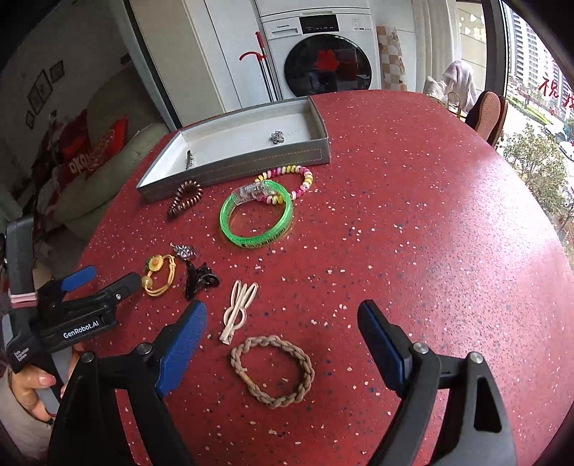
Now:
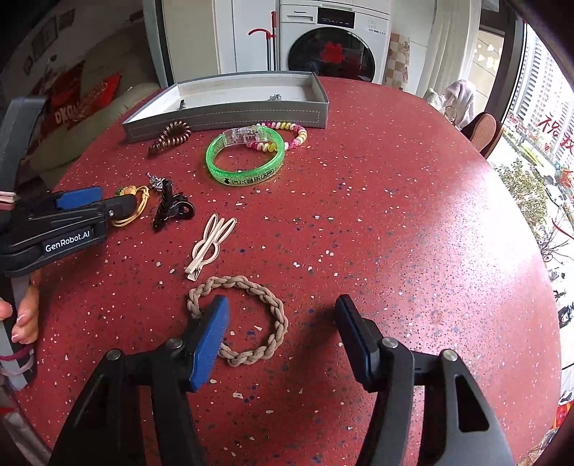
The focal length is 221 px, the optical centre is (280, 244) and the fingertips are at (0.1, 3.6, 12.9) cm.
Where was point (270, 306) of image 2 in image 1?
[299, 360]
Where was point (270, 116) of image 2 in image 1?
[274, 162]
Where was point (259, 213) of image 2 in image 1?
[276, 275]
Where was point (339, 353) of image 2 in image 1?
[353, 394]
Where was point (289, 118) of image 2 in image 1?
[293, 161]
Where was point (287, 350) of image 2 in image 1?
[311, 395]
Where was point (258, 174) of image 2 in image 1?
[271, 236]
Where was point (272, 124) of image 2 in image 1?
[278, 170]
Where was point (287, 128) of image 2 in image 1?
[293, 171]
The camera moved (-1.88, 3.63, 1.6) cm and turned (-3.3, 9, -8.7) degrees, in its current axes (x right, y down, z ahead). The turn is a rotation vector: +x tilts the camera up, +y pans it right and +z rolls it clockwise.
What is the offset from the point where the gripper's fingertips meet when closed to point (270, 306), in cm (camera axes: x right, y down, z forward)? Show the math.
In image 1: (299, 360)
Lens distortion: too large to triangulate
Depth ≈ 12.7 cm
Right of the camera = (x − centre x) × depth / focal length = (270 − 280) × 12.7 / 221 = -0.6 cm
Down from the camera = (y − centre y) × depth / focal length = (306 − 244) × 12.7 / 221 = 3.6 cm
Offset = (right, down, depth) − fingertips = (-0.6, 3.6, 12.7) − (0.1, 3.6, 12.9) = (-0.7, 0.0, -0.2) cm
Would closing now pinch that exact spot? yes
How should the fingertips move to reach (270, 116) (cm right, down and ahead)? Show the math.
In image 1: (274, 162)
Lens distortion: too large to triangulate
Depth ≈ 23.6 cm
Right of the camera ≈ -1.2 cm
Down from the camera ≈ -15.6 cm
Offset = (right, down, depth) − fingertips = (-1.2, -15.6, 23.6) − (0.1, 3.6, 12.9) = (-1.3, -19.2, 10.7) cm
Would closing now pinch that exact spot? no
